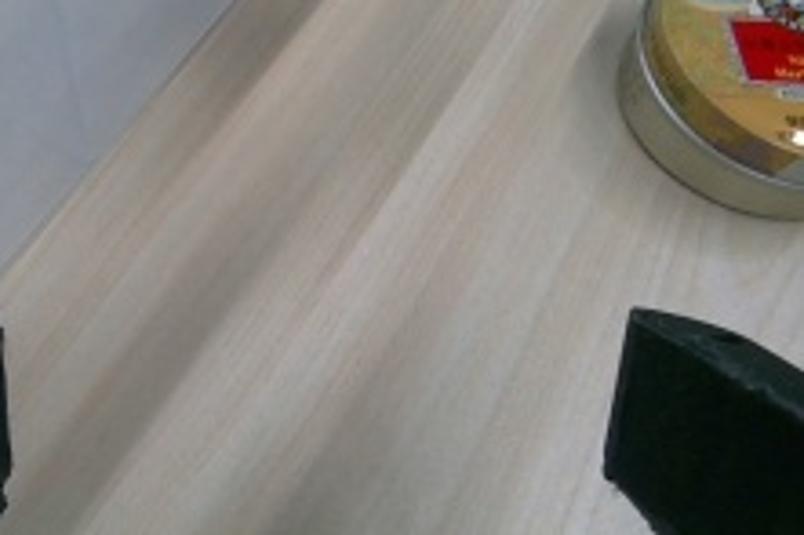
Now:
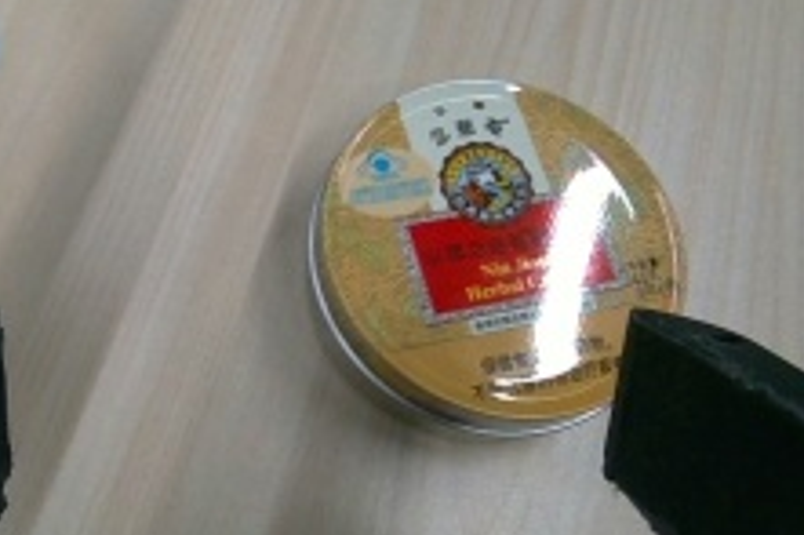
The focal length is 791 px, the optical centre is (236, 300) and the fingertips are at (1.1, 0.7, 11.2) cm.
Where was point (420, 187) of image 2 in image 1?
out of view
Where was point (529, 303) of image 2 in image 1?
out of view
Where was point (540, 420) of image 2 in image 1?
out of view
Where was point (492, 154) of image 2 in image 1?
out of view
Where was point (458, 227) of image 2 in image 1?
[771, 28]
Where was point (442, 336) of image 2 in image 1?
[753, 94]
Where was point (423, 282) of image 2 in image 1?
[740, 57]
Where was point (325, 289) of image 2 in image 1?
[655, 53]
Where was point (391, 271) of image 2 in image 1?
[714, 45]
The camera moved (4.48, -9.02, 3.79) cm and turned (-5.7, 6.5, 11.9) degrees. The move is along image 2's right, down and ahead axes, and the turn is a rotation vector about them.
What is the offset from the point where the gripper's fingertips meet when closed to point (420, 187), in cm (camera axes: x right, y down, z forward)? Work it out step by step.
Match in image 1: out of view, so can't triangulate
Estimated depth ≈ 15.0 cm
Right of the camera = (x − centre x) × depth ÷ focal length = (420 − 236) × 15.0 ÷ 791 = 3.5 cm
Down from the camera = (y − centre y) × depth ÷ focal length = (187 − 300) × 15.0 ÷ 791 = -2.1 cm
Offset = (right, down, depth) − fingertips = (3.5, -2.1, 15.0) − (1.1, 0.7, 11.2) = (2.4, -2.8, 3.8) cm
Between the fingers? no
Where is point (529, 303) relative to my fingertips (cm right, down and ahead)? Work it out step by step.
Match in image 1: out of view, so can't triangulate
Estimated depth ≈ 14.3 cm
Right of the camera = (x − centre x) × depth ÷ focal length = (529 − 236) × 14.3 ÷ 791 = 5.3 cm
Down from the camera = (y − centre y) × depth ÷ focal length = (303 − 300) × 14.3 ÷ 791 = 0.1 cm
Offset = (right, down, depth) − fingertips = (5.3, 0.1, 14.3) − (1.1, 0.7, 11.2) = (4.2, -0.6, 3.1) cm
Between the fingers? no
